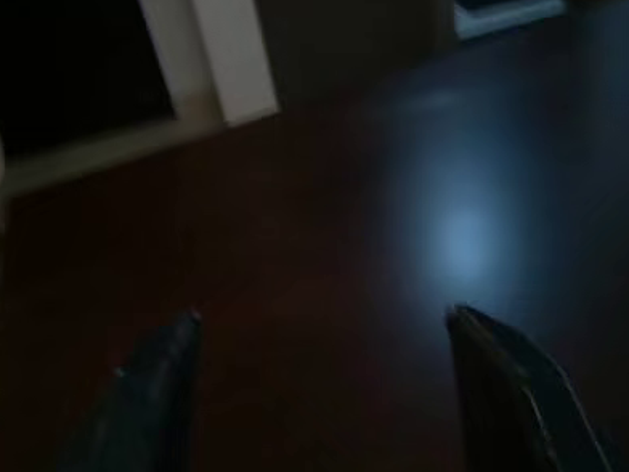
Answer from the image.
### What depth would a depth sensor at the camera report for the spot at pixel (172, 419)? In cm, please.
8.2

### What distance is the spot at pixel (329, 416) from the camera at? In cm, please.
29.6

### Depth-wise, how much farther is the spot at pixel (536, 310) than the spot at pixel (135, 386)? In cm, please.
25.8

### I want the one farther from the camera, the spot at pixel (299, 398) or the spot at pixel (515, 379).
spot at pixel (299, 398)

